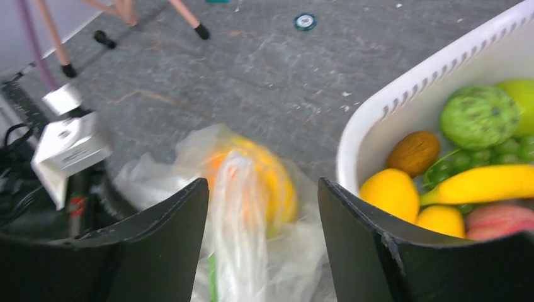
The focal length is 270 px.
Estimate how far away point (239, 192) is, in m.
0.245
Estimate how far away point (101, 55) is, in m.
0.509
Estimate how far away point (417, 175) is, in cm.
32.7
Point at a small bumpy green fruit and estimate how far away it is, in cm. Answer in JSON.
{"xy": [479, 117], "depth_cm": 28.8}
